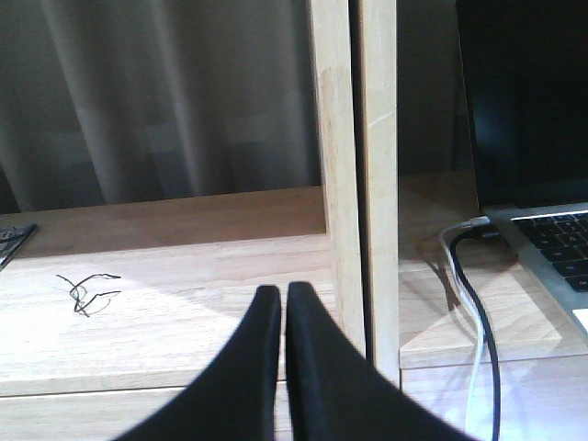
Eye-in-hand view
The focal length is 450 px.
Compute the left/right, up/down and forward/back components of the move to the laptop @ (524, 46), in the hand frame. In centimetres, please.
right 24.3, then up 4.8, then forward 37.1
